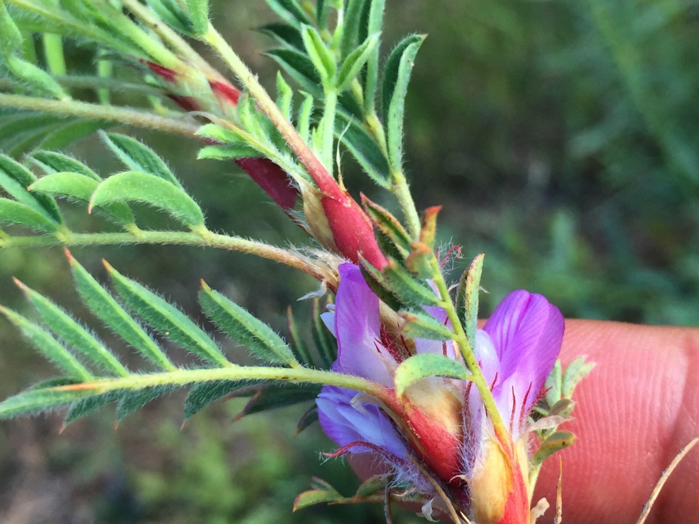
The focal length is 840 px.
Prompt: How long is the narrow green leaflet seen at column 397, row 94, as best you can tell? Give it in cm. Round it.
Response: 1

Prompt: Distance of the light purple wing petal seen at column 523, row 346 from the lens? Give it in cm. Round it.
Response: 7

